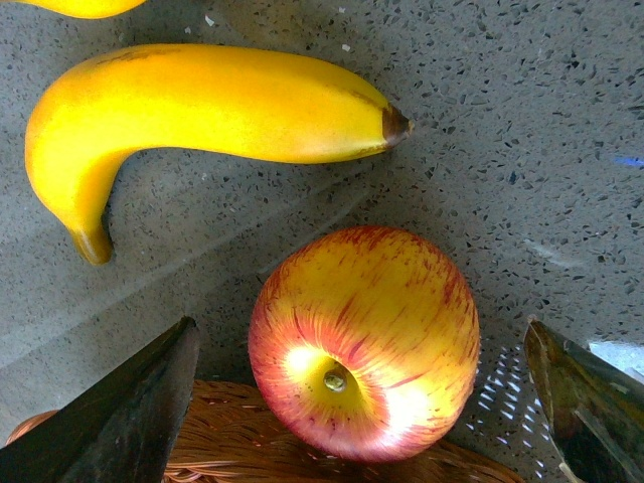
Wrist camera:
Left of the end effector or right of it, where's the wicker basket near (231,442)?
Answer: left
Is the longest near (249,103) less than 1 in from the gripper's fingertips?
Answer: no
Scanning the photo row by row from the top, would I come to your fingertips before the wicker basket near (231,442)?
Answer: yes
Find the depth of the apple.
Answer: approximately 4.0 in
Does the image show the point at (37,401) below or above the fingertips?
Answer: below
